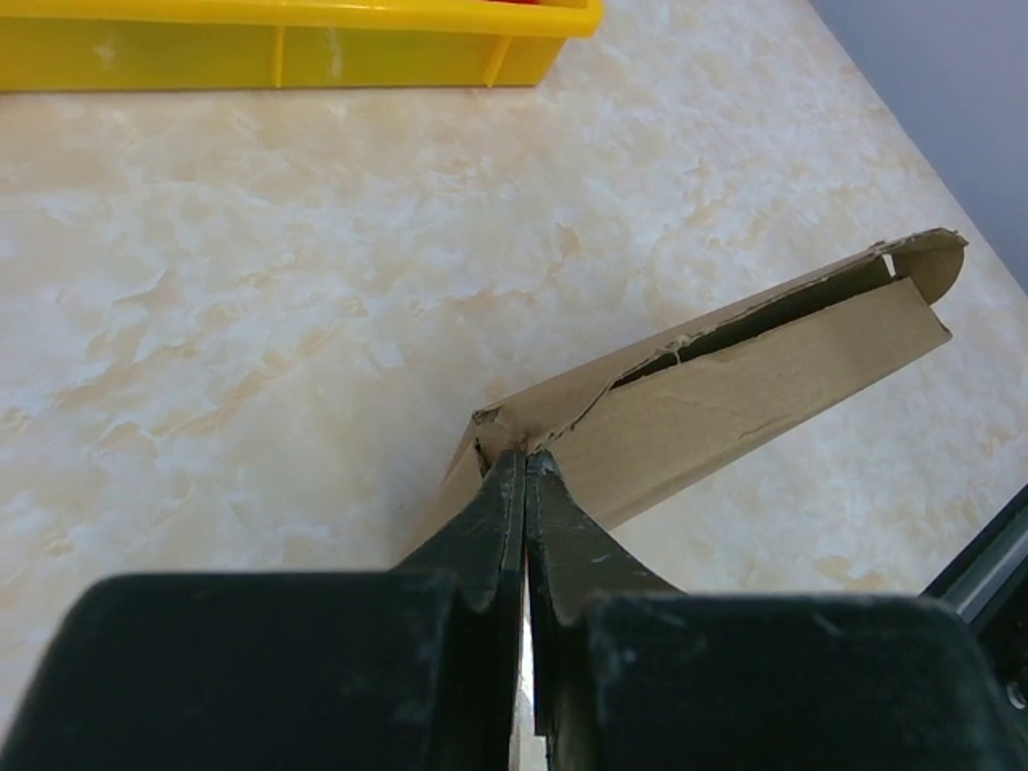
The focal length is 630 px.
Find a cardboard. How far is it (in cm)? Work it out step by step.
Position in the image: (648, 418)
Opposite edges: (662, 332), (719, 467)
Span in the image = √((719 − 662)² + (467 − 332)²) = 147 px
Real span ≈ 4.2 cm
Distance = focal length × real span ÷ span in the image = 630 × 4.2 ÷ 147 = 18.0 cm
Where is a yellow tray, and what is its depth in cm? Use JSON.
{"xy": [58, 44], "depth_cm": 25.9}
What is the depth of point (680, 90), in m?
0.470
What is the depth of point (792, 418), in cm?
18.8
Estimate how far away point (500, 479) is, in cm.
12.2
